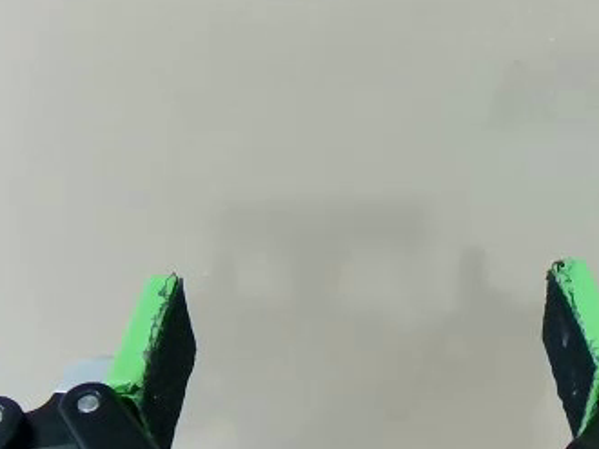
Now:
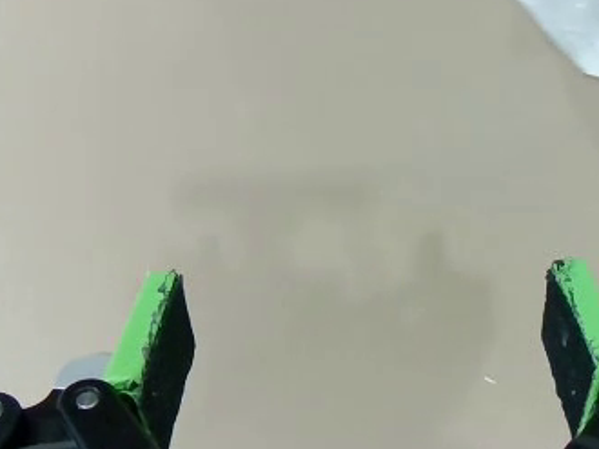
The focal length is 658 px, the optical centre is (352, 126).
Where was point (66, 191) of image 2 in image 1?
[183, 189]
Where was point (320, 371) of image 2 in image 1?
[470, 414]
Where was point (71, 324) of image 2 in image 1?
hidden
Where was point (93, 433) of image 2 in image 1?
on the gripper
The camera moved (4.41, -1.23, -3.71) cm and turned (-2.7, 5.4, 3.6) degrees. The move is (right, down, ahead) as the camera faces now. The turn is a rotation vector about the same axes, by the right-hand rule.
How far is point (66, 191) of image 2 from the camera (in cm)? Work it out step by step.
Match in image 1: (183, 189)
Lens distortion: too large to triangulate
Depth by eye ~ 28.9 cm
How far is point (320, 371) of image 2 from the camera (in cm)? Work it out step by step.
Match in image 1: (470, 414)
Lens distortion: too large to triangulate
Depth by eye ~ 28.1 cm
